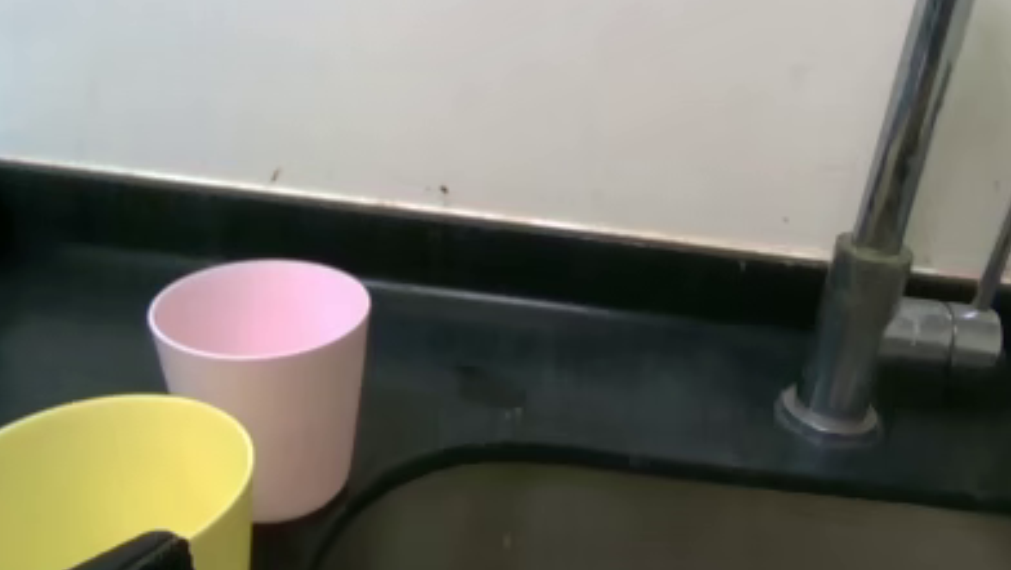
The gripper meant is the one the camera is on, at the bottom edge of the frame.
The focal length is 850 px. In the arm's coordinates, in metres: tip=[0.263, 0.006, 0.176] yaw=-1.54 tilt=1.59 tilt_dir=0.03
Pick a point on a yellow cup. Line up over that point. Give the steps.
Yellow cup: pixel (107, 470)
Where the gripper would land: below the image
Offset right in the image: about -0.146 m
Offset up in the image: about 0.127 m
Image right, in the arm's axes = (cos(yaw), sin(yaw)) = (cos(-1.54), sin(-1.54)) = (0.031, -1.000)
Image up, in the arm's axes = (-sin(yaw), cos(yaw)) = (1.000, 0.031)
Move = offset right * image right + offset up * image up = -0.146 * (0.031, -1.000) + 0.127 * (1.000, 0.031) = (0.122, 0.150) m
New position = tip + move = (0.263, 0.006) + (0.122, 0.150) = (0.385, 0.156) m
Length of the move = sqrt(0.122^2 + 0.150^2) = 0.193 m
Lined up before moving (within 0.02 m)? 0.193 >= 0.02, so no
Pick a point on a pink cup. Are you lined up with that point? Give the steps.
Pink cup: pixel (256, 321)
Where the gripper would land: below the image
Offset right in the image: about -0.139 m
Offset up in the image: about 0.227 m
Image right, in the arm's axes = (cos(yaw), sin(yaw)) = (cos(-1.54), sin(-1.54)) = (0.031, -1.000)
Image up, in the arm's axes = (-sin(yaw), cos(yaw)) = (1.000, 0.031)
Move = offset right * image right + offset up * image up = -0.139 * (0.031, -1.000) + 0.227 * (1.000, 0.031) = (0.223, 0.146) m
New position = tip + move = (0.263, 0.006) + (0.223, 0.146) = (0.486, 0.152) m
Length of the move = sqrt(0.223^2 + 0.146^2) = 0.267 m
Lined up (within 0.02 m)? 0.267 >= 0.02, so no
